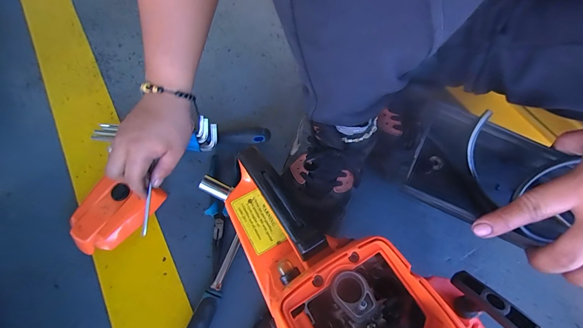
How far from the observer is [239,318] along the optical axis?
0.405 metres

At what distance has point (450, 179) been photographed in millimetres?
303

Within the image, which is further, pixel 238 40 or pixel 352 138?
pixel 238 40

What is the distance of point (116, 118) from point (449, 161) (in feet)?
1.800

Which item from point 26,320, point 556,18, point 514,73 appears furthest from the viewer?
point 26,320

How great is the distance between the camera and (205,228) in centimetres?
46.7

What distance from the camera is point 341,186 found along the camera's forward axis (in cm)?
41.5

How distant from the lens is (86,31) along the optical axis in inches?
24.30

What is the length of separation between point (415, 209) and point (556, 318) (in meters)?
0.227

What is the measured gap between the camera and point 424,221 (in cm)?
46.9

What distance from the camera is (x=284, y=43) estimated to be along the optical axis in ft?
2.047

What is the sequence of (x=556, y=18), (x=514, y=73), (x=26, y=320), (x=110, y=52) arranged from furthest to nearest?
(x=110, y=52) → (x=26, y=320) → (x=514, y=73) → (x=556, y=18)

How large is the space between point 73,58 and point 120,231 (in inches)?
16.00

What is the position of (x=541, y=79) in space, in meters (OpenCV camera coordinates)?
(0.254, -0.086, 0.299)

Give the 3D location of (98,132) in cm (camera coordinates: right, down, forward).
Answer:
(-33.4, -5.4, 50.9)

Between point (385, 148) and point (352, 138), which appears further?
point (385, 148)

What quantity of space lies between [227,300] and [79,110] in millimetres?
437

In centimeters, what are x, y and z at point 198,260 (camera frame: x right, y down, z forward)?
(-14.0, 14.5, 44.2)

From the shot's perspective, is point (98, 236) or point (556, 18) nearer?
point (556, 18)

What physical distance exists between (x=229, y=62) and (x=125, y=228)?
1.203 feet

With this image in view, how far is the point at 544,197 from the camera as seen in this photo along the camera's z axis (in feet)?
0.726

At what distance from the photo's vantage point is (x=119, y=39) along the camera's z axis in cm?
63.1

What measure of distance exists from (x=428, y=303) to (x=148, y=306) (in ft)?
1.225
